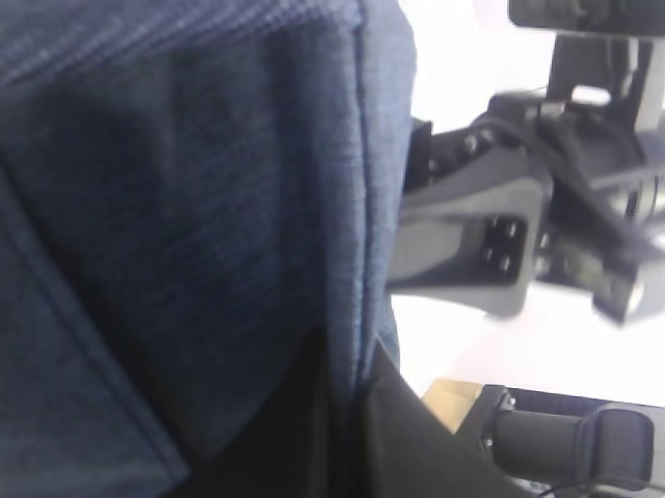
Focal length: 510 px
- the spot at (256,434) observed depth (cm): 7.6
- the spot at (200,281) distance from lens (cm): 10.2
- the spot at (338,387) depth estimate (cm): 9.5
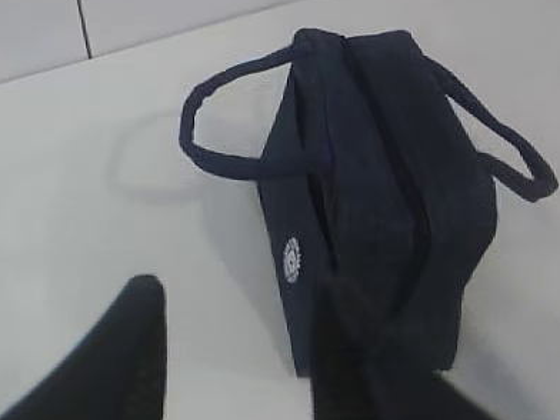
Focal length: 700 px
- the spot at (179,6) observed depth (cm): 78.8
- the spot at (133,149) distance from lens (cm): 69.4
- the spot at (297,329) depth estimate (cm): 53.8
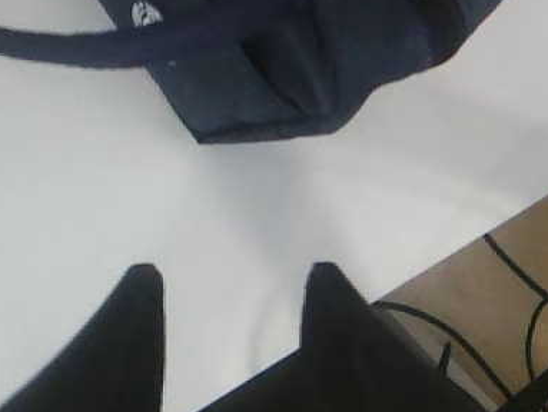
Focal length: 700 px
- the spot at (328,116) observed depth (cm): 26.6
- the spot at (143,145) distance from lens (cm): 39.2
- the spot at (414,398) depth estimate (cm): 8.2
